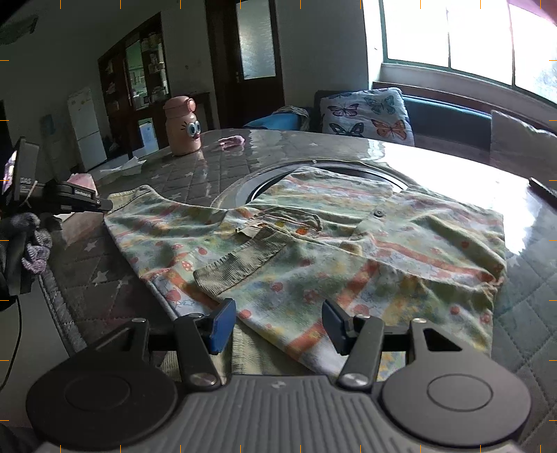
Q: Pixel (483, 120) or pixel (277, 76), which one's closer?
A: Pixel (483, 120)
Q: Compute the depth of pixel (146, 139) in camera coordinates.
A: 403.9cm
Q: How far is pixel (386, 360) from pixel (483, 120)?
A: 190.8cm
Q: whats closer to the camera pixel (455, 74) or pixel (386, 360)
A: Pixel (386, 360)
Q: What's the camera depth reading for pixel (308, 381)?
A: 5.6cm
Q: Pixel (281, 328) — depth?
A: 16.2cm
